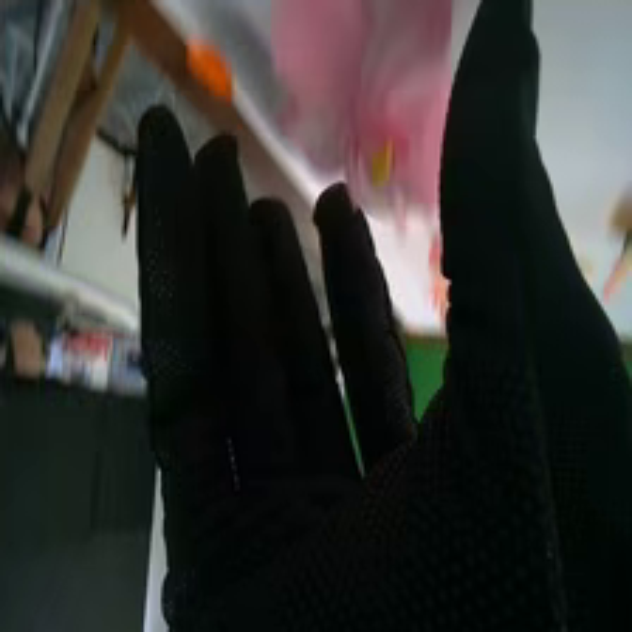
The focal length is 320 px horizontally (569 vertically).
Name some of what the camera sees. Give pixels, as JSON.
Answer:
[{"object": "blurred pink flower", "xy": [331, 71]}]

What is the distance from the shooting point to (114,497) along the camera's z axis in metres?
0.636

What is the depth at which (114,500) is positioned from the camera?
63.6 centimetres

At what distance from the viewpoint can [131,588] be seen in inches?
25.74

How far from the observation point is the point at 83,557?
59.4 centimetres

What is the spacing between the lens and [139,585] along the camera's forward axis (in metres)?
0.666

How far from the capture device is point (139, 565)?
0.667 meters
